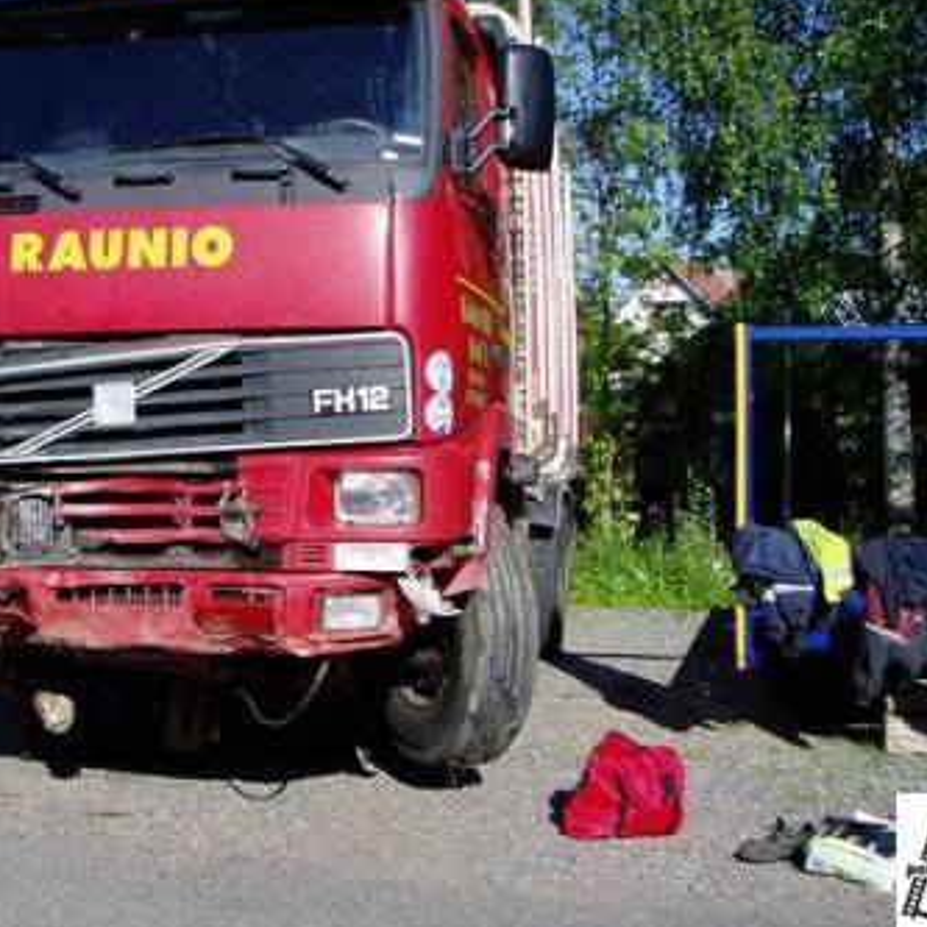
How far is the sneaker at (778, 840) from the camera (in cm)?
538.7
